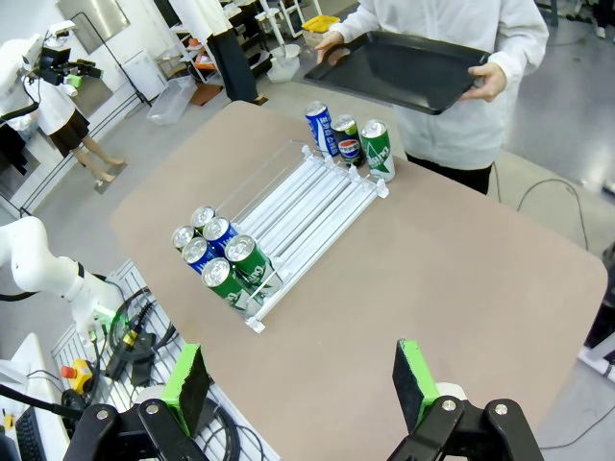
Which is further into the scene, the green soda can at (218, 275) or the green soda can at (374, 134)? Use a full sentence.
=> Comparing the green soda can at (218, 275) with the green soda can at (374, 134), the object at greater depth is the green soda can at (374, 134).
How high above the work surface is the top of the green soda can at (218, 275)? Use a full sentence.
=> Measured up from the work surface, the highest point of the green soda can at (218, 275) is at 14.6 centimetres.
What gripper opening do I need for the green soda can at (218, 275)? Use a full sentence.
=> The width of the green soda can at (218, 275) is 4.5 centimetres.
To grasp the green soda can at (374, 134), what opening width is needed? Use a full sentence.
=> The green soda can at (374, 134) measures 4.7 centimetres across.
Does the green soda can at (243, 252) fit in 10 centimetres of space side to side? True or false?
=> True.
